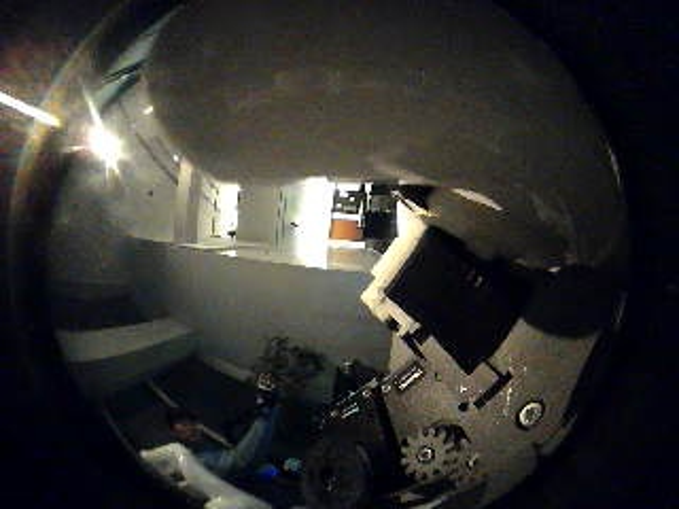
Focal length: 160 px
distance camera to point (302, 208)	492.2 cm
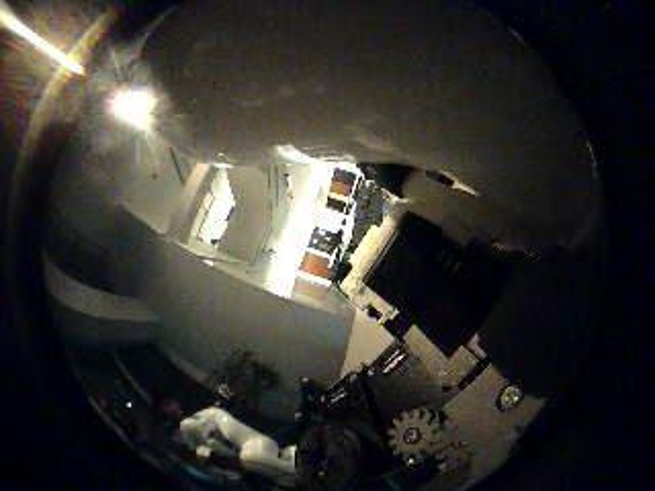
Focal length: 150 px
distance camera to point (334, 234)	586.5 cm
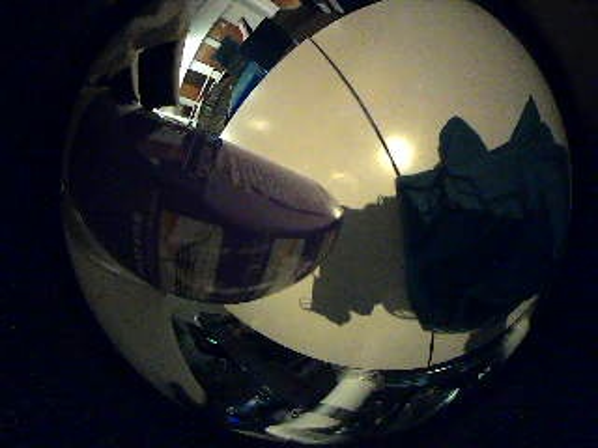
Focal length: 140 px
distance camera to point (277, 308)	26.5 cm
